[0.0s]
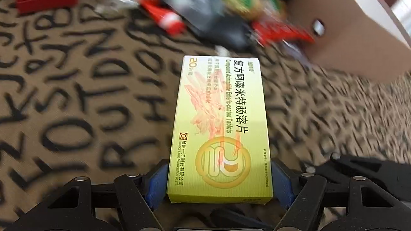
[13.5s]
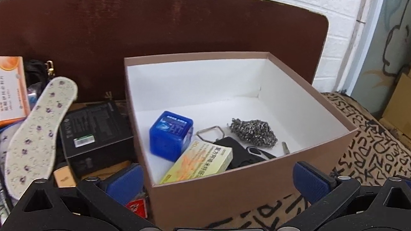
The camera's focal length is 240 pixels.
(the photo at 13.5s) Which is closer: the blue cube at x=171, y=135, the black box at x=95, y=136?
The black box

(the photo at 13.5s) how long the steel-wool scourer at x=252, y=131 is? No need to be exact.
Approximately 81 mm

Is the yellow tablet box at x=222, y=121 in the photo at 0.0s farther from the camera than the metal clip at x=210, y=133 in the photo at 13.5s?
No

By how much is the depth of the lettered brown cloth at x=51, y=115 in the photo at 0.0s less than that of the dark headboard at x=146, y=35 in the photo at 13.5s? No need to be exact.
271 mm

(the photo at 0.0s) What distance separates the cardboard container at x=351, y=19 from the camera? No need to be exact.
Approximately 263 mm

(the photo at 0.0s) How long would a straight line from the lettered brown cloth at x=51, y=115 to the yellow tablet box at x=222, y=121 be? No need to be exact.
Approximately 126 mm

